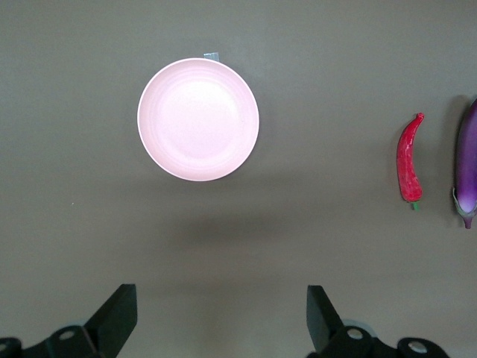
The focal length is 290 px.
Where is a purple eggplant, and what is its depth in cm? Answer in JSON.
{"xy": [466, 159], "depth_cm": 51.0}
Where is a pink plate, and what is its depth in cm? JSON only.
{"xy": [197, 111], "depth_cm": 48.8}
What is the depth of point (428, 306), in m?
0.602
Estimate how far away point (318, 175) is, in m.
0.530
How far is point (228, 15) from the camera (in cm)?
46.2
